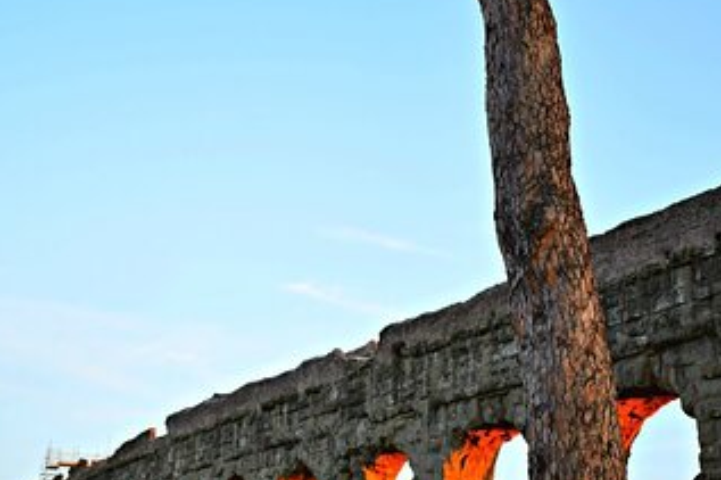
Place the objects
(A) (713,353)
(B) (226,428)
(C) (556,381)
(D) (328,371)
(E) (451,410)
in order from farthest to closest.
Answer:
(B) (226,428)
(D) (328,371)
(E) (451,410)
(A) (713,353)
(C) (556,381)

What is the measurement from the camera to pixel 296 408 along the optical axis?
1029 inches

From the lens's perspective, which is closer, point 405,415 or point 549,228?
point 549,228

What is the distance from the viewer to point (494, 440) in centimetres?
2020

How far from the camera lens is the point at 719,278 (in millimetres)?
15145

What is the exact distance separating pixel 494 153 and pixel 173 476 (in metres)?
27.0

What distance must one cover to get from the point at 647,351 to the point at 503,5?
9019 millimetres

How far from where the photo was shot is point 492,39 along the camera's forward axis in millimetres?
8187

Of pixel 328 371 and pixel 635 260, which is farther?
pixel 328 371

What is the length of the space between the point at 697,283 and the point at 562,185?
27.8 ft

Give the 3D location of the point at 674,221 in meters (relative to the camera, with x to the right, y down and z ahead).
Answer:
(4.21, -0.23, 15.97)

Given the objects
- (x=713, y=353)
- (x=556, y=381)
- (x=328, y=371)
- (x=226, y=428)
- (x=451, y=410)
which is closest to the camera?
(x=556, y=381)

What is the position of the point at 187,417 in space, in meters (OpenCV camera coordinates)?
(-4.90, 5.03, 32.61)

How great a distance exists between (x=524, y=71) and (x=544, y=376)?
2068mm

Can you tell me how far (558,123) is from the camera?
25.7ft

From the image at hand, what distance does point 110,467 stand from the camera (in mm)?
41204

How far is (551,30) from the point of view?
8.12 m

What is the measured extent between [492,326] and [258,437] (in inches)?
392

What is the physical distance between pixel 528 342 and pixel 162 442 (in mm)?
28630

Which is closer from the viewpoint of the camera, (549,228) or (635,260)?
(549,228)

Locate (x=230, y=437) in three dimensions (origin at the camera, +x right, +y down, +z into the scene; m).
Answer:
(-3.30, 5.04, 29.34)

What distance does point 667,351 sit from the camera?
15.8 metres

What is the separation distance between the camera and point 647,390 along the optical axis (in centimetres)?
1624
